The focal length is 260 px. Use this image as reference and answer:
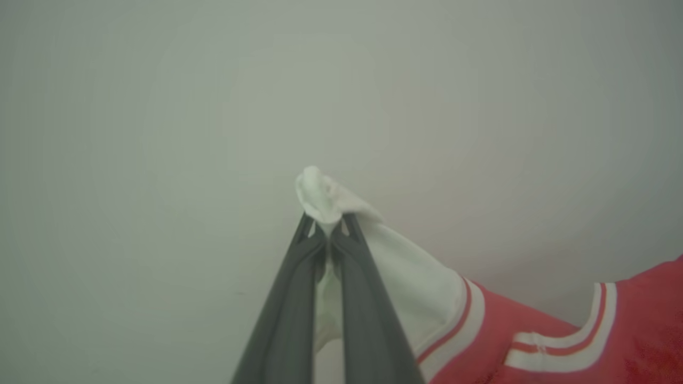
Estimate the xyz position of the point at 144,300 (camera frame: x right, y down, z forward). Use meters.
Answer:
(-0.242, 0.145, 0.314)

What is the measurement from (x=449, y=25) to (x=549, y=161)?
18.6 cm

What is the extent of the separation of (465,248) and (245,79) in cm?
30.6

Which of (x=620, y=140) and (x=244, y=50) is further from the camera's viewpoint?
(x=620, y=140)

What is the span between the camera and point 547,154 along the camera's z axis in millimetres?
282

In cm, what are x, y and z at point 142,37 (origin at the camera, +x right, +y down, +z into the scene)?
(-18.8, -13.9, 24.0)

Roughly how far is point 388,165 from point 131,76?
0.271m

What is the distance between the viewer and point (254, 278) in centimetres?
31.0

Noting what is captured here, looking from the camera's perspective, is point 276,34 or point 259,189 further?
point 259,189

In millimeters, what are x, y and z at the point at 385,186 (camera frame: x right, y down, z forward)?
(50, 4, 285)

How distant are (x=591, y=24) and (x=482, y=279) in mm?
304

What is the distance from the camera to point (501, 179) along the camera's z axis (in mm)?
288

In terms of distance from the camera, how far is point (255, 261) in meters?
0.303

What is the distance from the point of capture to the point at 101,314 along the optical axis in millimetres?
319

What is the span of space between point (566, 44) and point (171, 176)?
0.432 meters

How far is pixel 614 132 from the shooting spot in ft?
0.915

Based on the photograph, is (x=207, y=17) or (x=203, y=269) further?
(x=203, y=269)

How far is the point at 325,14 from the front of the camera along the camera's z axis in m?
0.241

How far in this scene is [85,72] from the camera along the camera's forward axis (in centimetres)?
24.4

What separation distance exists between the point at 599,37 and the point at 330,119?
29.5 cm

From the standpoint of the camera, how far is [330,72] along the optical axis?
254mm
